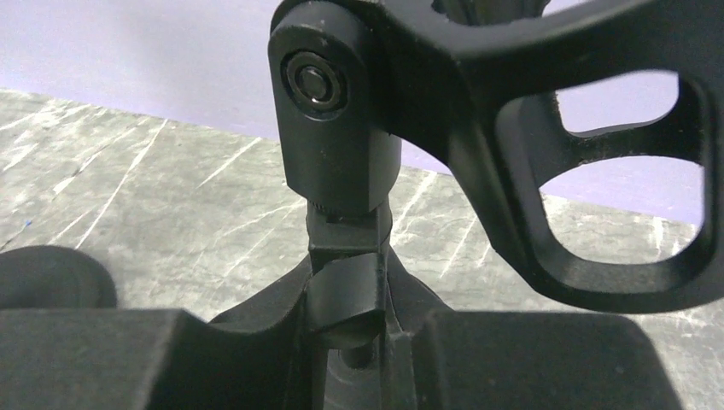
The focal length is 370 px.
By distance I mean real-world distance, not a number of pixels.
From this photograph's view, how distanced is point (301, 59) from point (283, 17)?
0.041 ft

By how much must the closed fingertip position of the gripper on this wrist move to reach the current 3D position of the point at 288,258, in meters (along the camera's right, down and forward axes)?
(-0.047, 0.018, 0.095)

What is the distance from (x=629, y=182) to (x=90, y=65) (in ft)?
1.44

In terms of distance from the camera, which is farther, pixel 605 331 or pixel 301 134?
pixel 301 134

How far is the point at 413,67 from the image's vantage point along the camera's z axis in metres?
0.07

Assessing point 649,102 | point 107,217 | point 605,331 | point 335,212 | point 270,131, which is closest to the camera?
point 605,331

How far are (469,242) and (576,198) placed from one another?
9.3cm

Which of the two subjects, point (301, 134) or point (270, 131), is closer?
point (301, 134)

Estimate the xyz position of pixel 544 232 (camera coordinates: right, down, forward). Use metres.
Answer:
(0.037, 0.006, 0.078)

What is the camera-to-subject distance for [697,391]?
0.19 meters

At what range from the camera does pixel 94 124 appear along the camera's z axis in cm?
33.0

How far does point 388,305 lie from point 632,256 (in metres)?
0.23

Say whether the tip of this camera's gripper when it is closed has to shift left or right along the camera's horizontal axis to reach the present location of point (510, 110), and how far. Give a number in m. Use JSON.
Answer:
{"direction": "right", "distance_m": 0.031}

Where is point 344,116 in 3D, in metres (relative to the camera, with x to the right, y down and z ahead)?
(-0.005, -0.018, 0.078)

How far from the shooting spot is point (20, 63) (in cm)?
33.8

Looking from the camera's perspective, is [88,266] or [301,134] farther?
[88,266]

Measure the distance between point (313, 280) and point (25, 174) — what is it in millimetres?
328

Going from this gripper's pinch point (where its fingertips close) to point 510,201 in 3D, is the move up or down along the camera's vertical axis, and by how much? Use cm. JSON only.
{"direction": "up", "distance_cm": 1.9}

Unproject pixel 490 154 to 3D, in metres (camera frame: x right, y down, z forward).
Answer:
(0.022, -0.009, 0.067)

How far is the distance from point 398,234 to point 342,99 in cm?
18.6

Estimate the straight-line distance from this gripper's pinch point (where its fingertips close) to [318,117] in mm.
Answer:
79

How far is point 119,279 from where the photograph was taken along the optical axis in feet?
0.77

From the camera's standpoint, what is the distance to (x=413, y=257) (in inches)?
9.62

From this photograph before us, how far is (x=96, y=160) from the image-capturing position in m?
0.30

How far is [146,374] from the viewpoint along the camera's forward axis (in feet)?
0.10

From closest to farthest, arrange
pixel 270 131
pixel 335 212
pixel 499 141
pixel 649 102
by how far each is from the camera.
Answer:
1. pixel 499 141
2. pixel 335 212
3. pixel 649 102
4. pixel 270 131

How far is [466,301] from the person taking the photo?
0.739 feet
